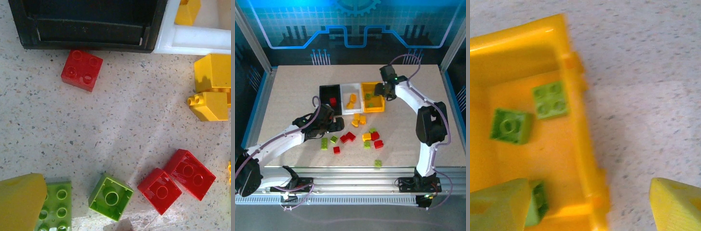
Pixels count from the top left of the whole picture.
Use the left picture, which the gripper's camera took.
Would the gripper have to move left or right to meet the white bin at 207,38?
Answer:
Right
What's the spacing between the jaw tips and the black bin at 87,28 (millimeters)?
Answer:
135 mm
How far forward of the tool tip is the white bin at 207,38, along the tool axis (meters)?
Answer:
0.143 m
